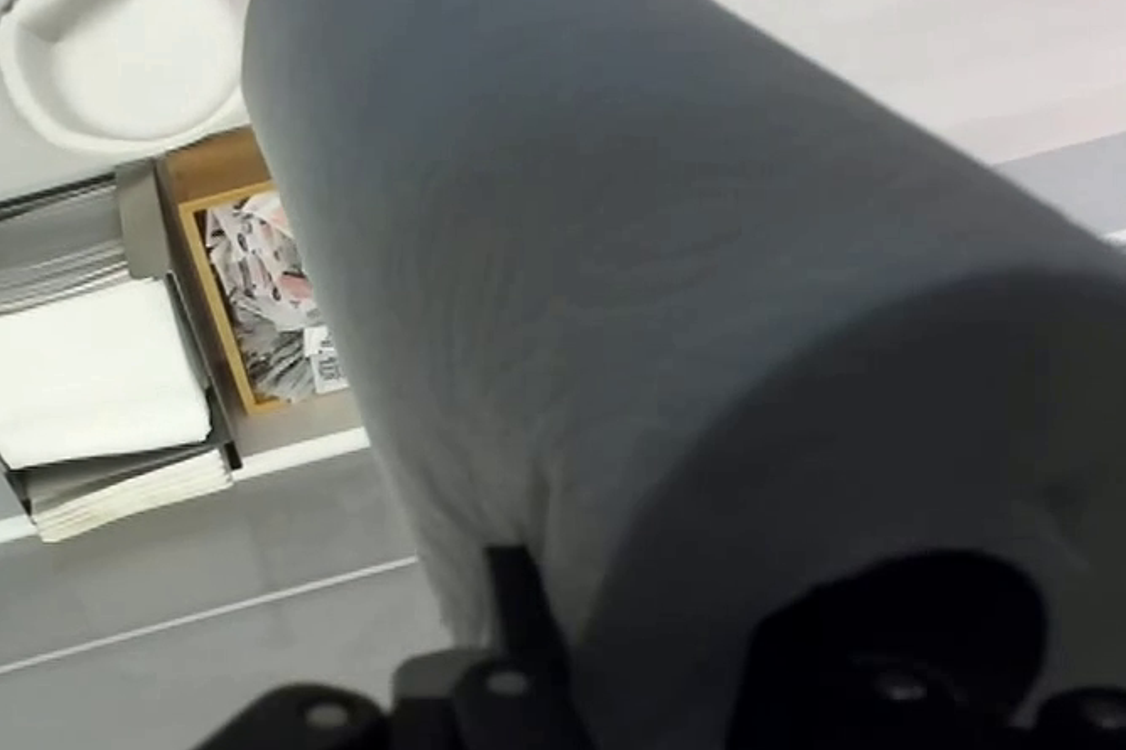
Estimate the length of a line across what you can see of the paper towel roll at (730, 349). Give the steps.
True size ≈ 7.4 cm
Edge pixels: (561, 621), (881, 110)
Size in pixels = sqrt((881 - 561)^2 + (621 - 110)^2) = 603 px
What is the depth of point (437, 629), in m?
0.726
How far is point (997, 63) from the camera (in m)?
0.848
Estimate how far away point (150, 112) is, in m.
0.685
